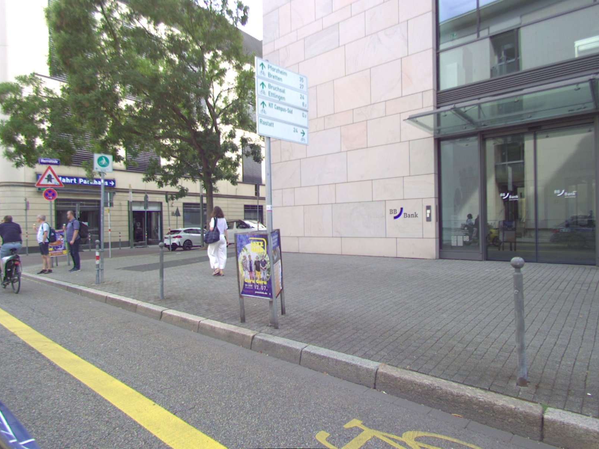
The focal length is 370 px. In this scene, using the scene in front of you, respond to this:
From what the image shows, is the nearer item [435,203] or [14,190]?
[435,203]

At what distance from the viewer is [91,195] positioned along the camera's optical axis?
85.1ft

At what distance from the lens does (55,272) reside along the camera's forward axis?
1171 cm

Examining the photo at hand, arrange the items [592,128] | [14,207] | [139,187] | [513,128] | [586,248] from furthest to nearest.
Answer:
[139,187], [14,207], [592,128], [513,128], [586,248]

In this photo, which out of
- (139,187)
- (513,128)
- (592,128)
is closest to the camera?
(513,128)

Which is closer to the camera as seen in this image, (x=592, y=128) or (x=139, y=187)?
(x=592, y=128)

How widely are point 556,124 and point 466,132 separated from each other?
1.95 m

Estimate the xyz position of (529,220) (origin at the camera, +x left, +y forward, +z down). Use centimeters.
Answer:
(-1507, 2475, -27)

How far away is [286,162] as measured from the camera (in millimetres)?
14042

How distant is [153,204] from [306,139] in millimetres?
27231

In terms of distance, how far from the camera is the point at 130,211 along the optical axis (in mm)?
26404

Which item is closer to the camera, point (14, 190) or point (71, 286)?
point (71, 286)

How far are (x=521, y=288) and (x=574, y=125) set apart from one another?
483 cm

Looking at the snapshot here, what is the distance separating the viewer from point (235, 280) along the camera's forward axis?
8.51 metres

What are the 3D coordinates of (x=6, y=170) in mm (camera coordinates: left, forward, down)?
(17703, 22209, -3144)

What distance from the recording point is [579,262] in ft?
28.9

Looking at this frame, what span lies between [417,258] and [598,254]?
13.2 ft

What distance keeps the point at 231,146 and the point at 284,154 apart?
9.40 meters

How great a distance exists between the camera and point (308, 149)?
525 inches

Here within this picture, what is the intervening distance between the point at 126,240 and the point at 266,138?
26267 millimetres

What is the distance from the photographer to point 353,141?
12.2 m

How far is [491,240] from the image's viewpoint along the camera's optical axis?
1966 centimetres

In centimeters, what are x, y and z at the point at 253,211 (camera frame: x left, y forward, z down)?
(499, 4028, -131)
